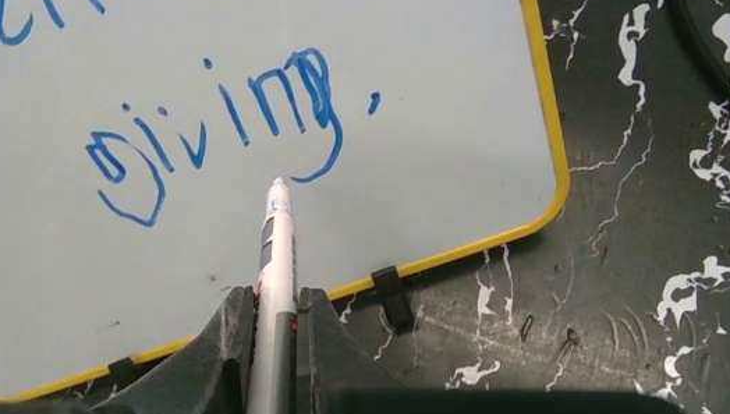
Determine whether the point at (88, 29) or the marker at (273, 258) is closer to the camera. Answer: The marker at (273, 258)
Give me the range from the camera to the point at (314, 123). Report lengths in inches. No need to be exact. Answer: 10 inches
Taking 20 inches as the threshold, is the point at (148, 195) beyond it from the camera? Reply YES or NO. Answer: NO
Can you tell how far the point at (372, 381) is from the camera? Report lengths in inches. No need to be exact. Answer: 3 inches
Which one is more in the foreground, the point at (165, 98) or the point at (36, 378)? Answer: The point at (165, 98)
